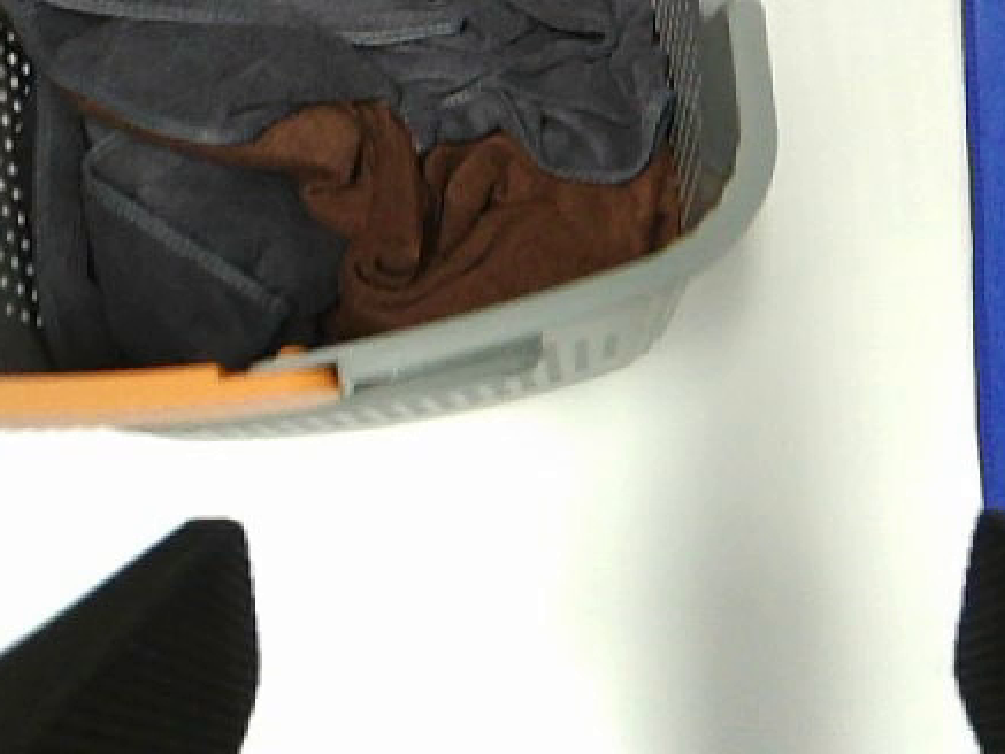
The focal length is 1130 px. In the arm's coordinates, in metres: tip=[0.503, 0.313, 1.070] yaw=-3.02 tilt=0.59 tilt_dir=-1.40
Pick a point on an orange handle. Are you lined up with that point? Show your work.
Orange handle: pixel (185, 394)
Going straight down, the gripper lands at: (613, 567)
Gap right in the image ~ -0.105 m
Gap up in the image ~ 0.042 m
Image right, in the arm's axes = (cos(yaw), sin(yaw)) = (cos(-3.02), sin(-3.02)) = (-0.993, -0.121)
Image up, in the arm's axes = (-sin(yaw), cos(yaw)) = (0.121, -0.993)
Move = gap right * image right + gap up * image up = -0.105 * (-0.993, -0.121) + 0.042 * (0.121, -0.993) = (0.109, -0.029) m
Goal = tip + move = (0.503, 0.313) + (0.109, -0.029) = (0.612, 0.284) m
Distance to move = sqrt(0.109**2 + (-0.029)**2) = 0.113 m
Lined up (within 0.02 m)? 0.113 >= 0.02, so no
